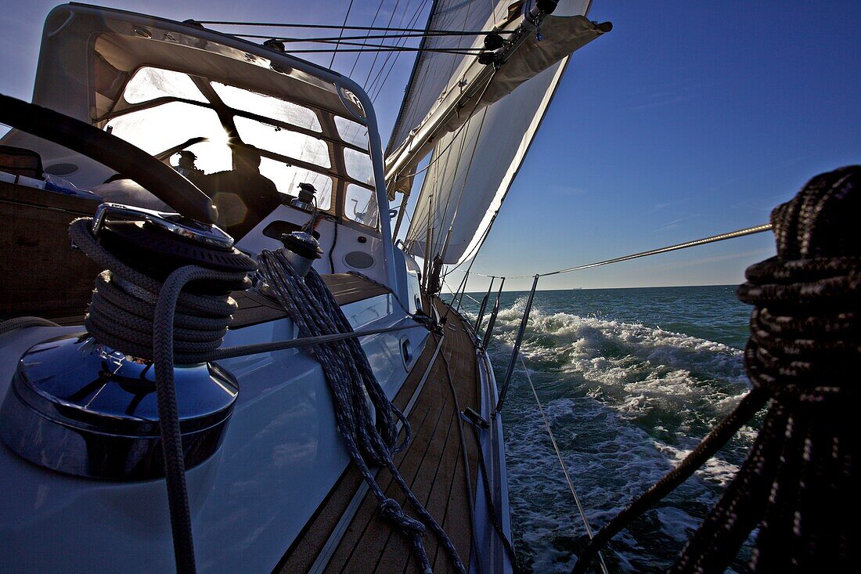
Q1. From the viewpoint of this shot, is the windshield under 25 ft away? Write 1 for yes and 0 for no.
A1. 1

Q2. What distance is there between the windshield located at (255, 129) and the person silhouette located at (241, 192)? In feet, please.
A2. 1.6 ft

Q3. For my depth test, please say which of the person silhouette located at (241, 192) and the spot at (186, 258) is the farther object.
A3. the person silhouette located at (241, 192)

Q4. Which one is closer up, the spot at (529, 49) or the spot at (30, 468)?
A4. the spot at (30, 468)

